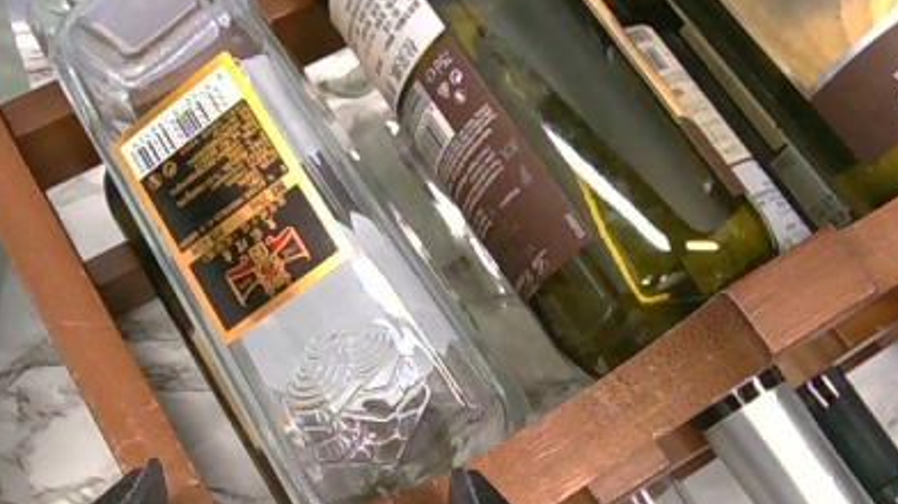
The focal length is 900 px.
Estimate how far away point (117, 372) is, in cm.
16.6
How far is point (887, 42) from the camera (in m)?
0.23
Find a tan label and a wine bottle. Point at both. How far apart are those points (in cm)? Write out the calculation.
Tan label: at (221, 184), depth ≈ 25.1 cm
Wine bottle: at (878, 12), depth ≈ 23.0 cm
Difference in the image plane ≈ 17.8 cm
Depth difference = 25.1 − 23.0 = 2.1 cm
Total distance = √(difference in the image plane² + depth difference²) = √(17.8² + 2.1²) = 17.9 cm
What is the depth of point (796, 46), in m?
0.25
